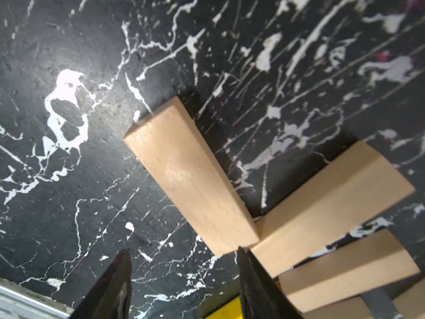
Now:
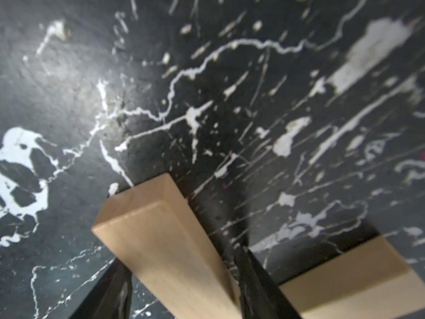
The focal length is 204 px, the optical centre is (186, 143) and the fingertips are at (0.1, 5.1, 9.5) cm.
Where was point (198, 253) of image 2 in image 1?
[203, 154]
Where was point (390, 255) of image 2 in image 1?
[365, 151]
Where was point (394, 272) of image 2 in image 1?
[368, 161]
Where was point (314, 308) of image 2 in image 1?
[307, 208]
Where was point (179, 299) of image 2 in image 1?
[194, 206]
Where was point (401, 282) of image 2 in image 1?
[376, 172]
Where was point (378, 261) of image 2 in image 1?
[357, 157]
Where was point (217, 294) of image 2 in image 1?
[224, 197]
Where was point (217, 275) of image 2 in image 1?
[224, 182]
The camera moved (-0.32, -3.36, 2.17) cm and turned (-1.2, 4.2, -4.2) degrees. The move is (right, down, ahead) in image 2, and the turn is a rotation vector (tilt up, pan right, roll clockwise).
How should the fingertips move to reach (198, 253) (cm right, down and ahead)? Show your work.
Match in image 1: (203, 154)
Lens distortion: small
Without the rotation = (203, 154) rotated by (1.2, -4.2, 4.2) degrees = (187, 150)
Shift in y = 150 - 253 = -103 px
Pixels from centre = 150 - 143 = 7 px
Depth = (focal length * move down - pixels from centre * move ahead) / shift = (204 * (-3.36) - 7 * 2.17) / (-103) = (-685.44 - 15.19) / (-103) = -700.63 / (-103) = 6.8 cm
Right of the camera ≈ 0.4 cm
Down from the camera ≈ 3.4 cm
Offset = (right, down, depth) - fingertips = (0.4, 3.4, 6.8) - (0.1, 5.1, 9.5) = (0.3, -1.7, -2.7) cm
Between the fingers? no
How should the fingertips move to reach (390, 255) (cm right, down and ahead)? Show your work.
Match in image 1: (365, 151)
Lens distortion: small, but non-square pixels can throw off triangulation
Estimated depth ≈ 8.0 cm
Right of the camera ≈ 8.1 cm
Down from the camera ≈ 4.1 cm
Offset = (right, down, depth) - fingertips = (8.1, 4.1, 8.0) - (0.1, 5.1, 9.5) = (8.0, -1.0, -1.5) cm
Between the fingers? no
